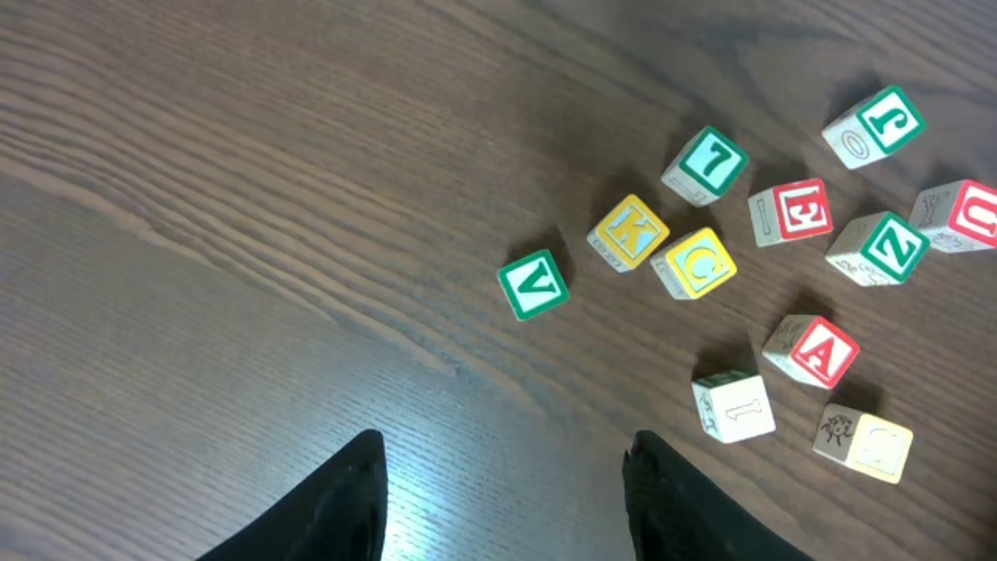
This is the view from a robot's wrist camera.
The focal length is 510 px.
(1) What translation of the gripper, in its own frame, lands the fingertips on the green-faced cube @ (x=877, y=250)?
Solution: Right 20.4cm, down 3.2cm, forward 18.1cm.
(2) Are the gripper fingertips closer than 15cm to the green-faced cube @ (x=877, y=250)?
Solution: No.
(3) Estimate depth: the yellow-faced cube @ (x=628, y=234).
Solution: 27.1cm.
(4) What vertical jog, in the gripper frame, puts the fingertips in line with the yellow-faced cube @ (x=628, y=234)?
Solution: Down 2.5cm.
